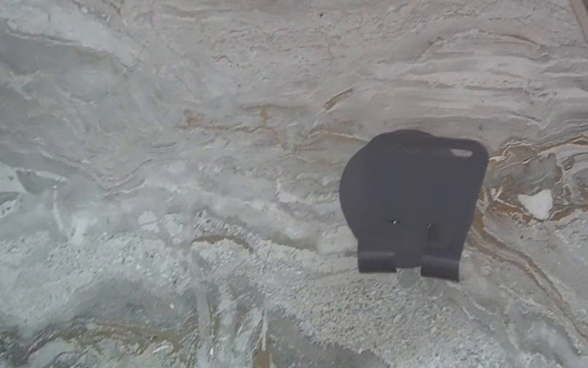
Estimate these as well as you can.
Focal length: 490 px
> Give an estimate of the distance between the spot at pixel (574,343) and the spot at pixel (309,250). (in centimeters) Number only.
16.8
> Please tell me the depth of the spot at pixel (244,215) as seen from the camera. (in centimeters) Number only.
32.3
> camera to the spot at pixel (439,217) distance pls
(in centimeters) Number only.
24.8
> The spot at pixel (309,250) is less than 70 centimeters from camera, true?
yes
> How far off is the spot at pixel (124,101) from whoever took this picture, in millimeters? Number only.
357
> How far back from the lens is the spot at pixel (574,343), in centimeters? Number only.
27.7
